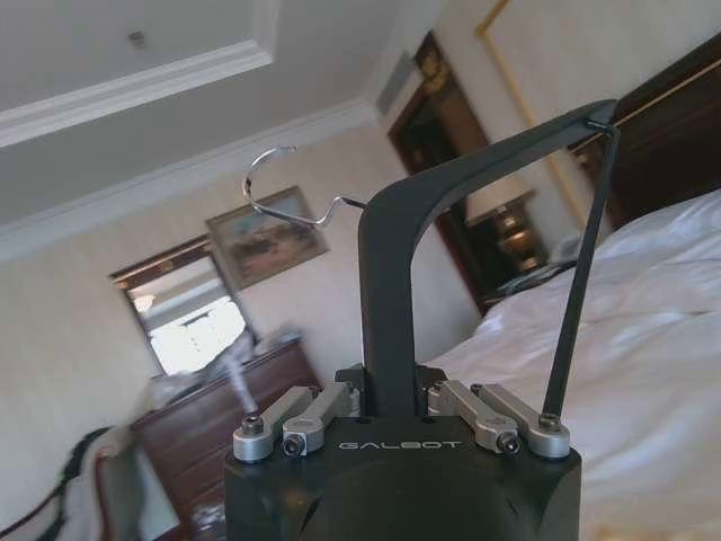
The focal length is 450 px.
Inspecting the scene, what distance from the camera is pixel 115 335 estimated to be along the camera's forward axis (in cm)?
321.8

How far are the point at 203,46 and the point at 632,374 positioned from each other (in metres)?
2.715

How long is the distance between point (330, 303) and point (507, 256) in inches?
60.83

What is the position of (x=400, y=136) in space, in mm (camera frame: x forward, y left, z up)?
(3896, -330, 1229)

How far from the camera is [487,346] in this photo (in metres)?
1.526

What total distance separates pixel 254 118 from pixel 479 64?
1715 millimetres

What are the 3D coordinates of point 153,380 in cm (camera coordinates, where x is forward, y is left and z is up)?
(287.1, 136.0, -67.4)

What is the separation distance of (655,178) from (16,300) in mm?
3957

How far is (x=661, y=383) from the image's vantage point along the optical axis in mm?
717

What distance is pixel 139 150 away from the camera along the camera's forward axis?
302.6 cm

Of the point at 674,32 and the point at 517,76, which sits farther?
the point at 517,76

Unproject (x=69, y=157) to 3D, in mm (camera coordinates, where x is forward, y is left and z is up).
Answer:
(2702, 1805, 735)

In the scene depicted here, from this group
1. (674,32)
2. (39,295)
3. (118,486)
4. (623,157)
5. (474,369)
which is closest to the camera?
(474,369)

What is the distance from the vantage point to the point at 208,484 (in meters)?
2.788

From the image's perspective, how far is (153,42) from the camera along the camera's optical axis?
7.646 feet

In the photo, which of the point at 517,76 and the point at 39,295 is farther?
the point at 39,295

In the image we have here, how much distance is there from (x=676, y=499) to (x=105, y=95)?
295.2cm

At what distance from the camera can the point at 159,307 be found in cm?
327.9

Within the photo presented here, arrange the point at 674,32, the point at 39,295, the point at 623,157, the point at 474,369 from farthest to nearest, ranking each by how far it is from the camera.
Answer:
the point at 39,295 → the point at 623,157 → the point at 674,32 → the point at 474,369

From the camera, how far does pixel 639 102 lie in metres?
1.869

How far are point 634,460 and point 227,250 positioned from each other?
10.796ft

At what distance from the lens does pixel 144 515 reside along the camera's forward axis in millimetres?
3079

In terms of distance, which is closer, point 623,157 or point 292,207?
point 623,157
